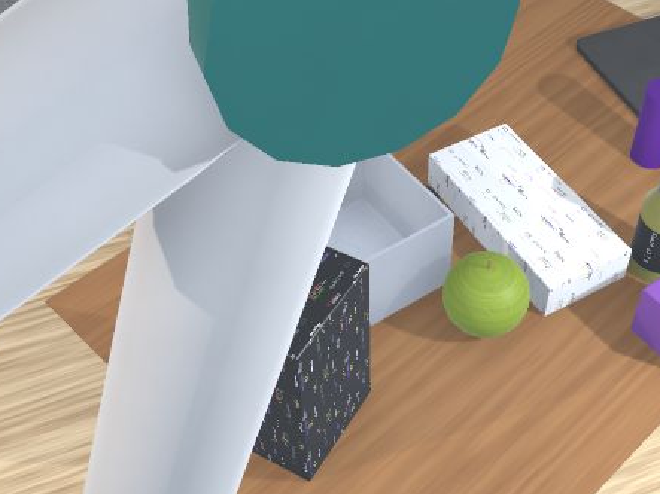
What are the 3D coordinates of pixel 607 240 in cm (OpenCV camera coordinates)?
(23.7, -0.6, 84.4)

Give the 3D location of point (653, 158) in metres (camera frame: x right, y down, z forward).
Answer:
(0.309, -0.085, 0.942)

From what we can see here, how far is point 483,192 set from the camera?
887 millimetres

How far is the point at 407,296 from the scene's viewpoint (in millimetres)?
844

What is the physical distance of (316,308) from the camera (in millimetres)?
656

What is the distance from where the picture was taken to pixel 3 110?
0.232 meters

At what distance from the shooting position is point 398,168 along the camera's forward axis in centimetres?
84.9

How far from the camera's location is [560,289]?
82.1cm

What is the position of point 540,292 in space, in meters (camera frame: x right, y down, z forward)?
(0.176, 0.038, 0.829)

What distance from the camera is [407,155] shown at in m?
0.976

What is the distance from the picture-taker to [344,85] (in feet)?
0.789

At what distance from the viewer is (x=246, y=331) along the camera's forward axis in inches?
12.45
